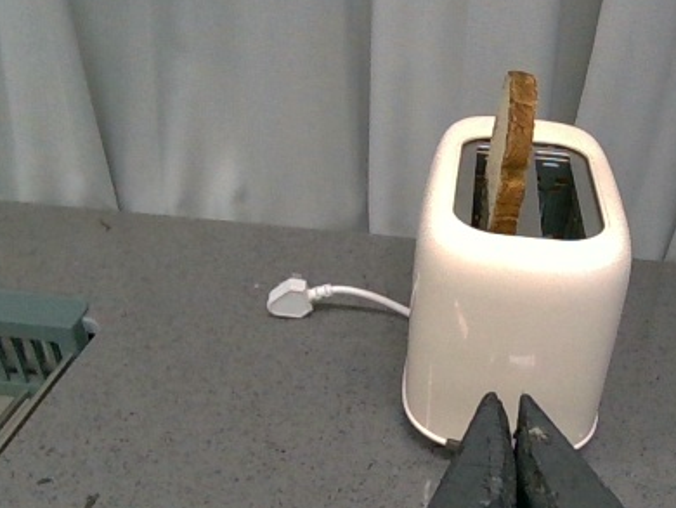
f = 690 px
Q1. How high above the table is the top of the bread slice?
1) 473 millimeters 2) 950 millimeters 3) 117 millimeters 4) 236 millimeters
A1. 4)

